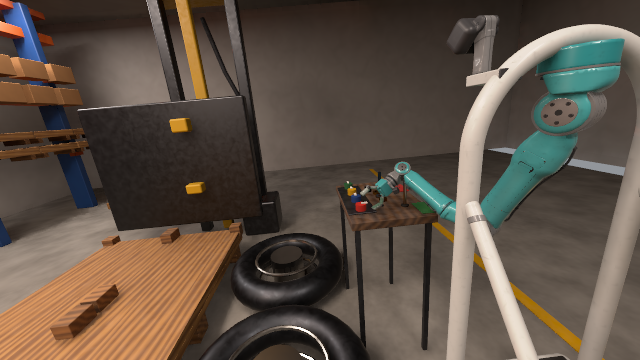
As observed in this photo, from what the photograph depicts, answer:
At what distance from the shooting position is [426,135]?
20.251 feet

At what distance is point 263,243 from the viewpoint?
2223mm

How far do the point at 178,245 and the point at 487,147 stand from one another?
718.0cm

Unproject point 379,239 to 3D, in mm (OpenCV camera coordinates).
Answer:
(616, 616, 2504)

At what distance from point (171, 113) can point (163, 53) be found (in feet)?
2.269

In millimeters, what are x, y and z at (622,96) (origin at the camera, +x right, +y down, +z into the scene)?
(4925, -1359, 3937)

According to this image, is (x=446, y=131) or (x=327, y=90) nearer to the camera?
(x=327, y=90)

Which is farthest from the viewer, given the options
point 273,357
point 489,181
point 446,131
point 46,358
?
point 446,131

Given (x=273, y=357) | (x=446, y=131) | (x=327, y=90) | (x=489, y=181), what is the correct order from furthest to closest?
(x=446, y=131)
(x=327, y=90)
(x=489, y=181)
(x=273, y=357)

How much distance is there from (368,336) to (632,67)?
156.9 cm

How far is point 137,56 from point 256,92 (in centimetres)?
265.1

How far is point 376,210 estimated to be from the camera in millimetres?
1208

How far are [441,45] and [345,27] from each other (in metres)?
2.287

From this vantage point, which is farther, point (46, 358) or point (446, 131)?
point (446, 131)

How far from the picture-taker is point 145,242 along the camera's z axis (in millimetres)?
2382

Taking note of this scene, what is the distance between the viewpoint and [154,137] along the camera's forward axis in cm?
242.4

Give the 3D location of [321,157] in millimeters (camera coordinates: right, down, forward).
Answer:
(38, -574, 6168)

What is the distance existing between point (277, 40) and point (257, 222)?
14.691 feet

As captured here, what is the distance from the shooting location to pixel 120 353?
1217 millimetres

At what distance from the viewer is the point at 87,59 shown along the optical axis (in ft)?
17.400

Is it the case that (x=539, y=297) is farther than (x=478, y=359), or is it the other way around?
(x=539, y=297)

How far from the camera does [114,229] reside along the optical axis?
338.8cm

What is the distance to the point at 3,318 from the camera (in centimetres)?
153.3
